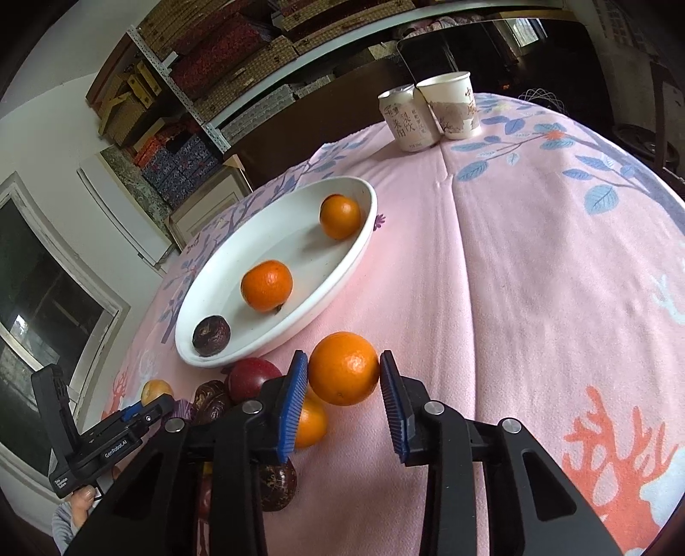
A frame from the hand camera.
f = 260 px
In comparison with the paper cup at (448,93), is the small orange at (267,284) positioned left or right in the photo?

left

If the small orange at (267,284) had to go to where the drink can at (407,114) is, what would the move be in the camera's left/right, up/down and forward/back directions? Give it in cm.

13.9 cm right, 21.8 cm up, 7.4 cm forward

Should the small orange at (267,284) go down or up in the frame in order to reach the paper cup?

up

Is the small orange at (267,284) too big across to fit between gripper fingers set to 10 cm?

no

